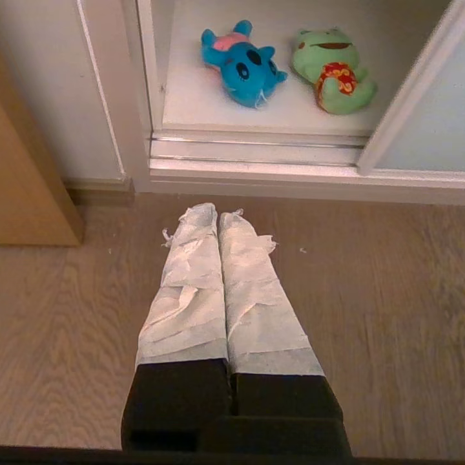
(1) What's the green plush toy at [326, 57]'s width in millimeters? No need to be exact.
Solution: 106
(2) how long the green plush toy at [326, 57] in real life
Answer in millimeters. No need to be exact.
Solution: 182
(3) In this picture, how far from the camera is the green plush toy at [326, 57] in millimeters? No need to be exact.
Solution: 787
